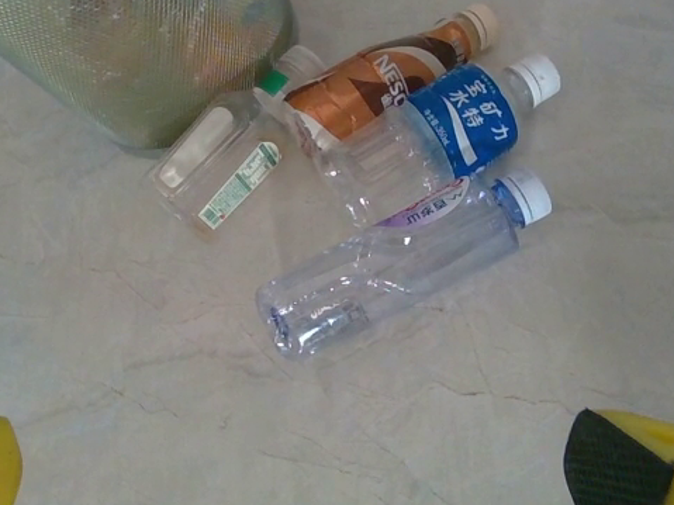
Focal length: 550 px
Which border of the frame, left or right, lies furthest from the green-capped bottle seen at <217, 169>? Answer: right
Suppose the green-capped bottle seen at <217, 169> was accidentally set down in the brown-labelled bottle seen at <383, 78>'s spot. To return it, should it go left or right in this view? Answer: left
If you push the brown-labelled bottle seen at <383, 78> sideways from its right side, as seen from the camera, does it move away from the gripper or toward the gripper? Answer: toward the gripper
Annotating this image, I draw a line starting at the gripper and ending at the purple-labelled bottle seen at <396, 275>. Does it head right or left? Answer: right
